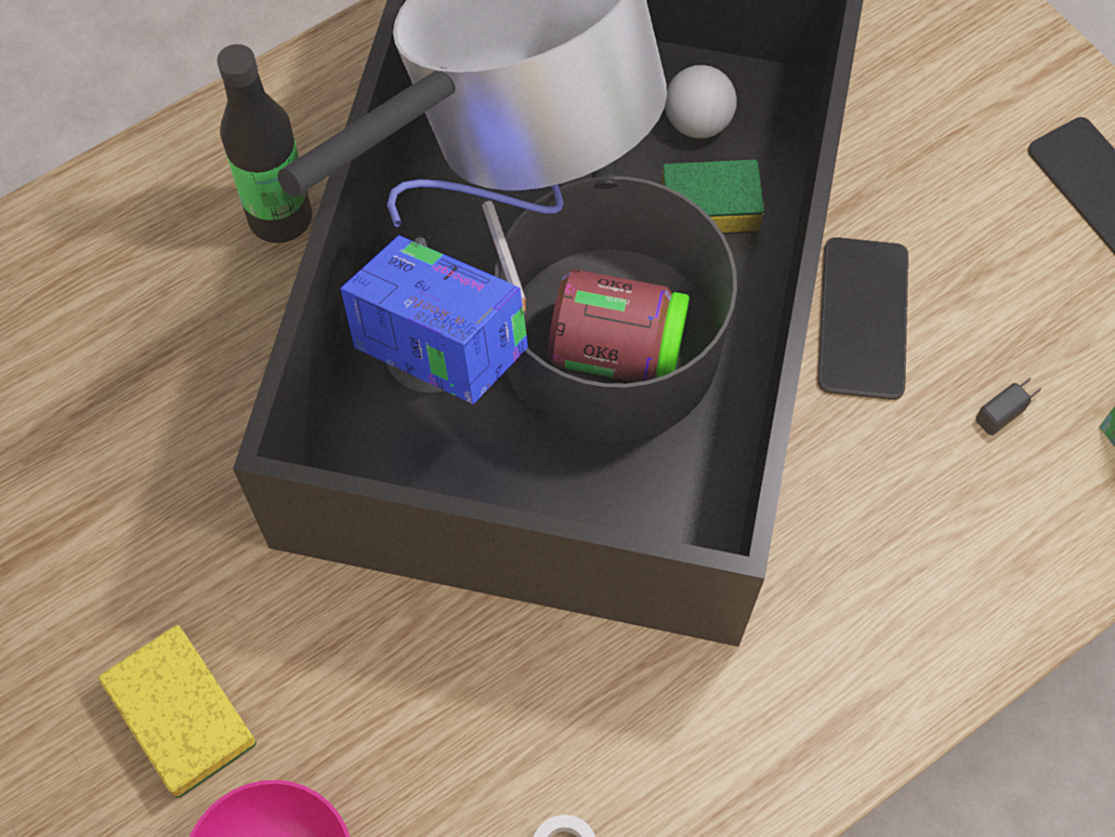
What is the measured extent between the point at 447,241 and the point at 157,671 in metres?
0.466

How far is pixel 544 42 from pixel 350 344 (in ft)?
1.031

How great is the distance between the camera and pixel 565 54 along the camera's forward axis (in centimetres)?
118.7

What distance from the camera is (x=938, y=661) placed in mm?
1302

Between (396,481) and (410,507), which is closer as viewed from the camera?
(410,507)

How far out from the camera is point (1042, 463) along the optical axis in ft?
4.517

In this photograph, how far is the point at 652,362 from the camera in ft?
4.386

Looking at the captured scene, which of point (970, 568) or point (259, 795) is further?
point (970, 568)

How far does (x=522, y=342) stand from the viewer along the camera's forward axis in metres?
1.271

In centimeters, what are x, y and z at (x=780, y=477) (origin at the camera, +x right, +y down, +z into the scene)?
(16.5, 4.4, 118.5)

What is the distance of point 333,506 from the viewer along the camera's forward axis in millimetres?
1212

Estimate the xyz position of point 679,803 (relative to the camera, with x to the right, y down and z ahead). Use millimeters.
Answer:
(96, 302, 1252)

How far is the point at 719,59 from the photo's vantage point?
1.551 m

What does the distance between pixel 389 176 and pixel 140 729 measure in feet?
1.758

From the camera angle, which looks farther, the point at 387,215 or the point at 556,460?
the point at 387,215

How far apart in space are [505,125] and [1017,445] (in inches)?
20.83

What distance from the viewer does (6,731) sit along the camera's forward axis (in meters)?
1.273
